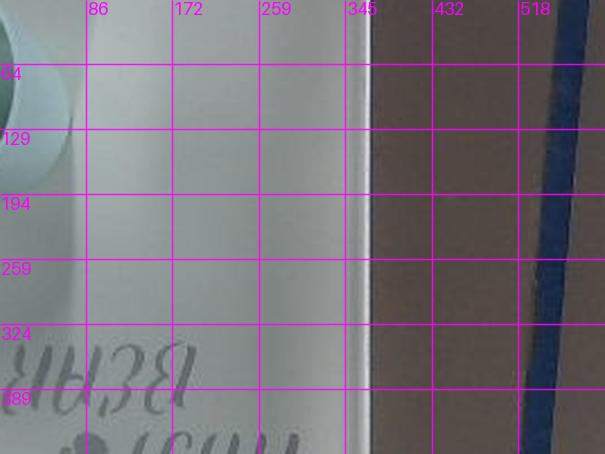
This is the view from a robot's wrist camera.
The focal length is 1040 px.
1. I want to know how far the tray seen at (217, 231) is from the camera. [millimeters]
353
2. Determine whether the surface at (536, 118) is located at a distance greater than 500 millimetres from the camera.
Nope.
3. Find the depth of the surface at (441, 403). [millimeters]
350
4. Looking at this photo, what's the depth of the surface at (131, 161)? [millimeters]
355
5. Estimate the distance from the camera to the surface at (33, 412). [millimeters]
357
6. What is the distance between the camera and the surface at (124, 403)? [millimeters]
355
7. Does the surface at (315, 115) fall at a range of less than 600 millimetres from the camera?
Yep.
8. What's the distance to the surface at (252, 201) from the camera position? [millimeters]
353
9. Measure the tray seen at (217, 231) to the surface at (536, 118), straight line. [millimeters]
114
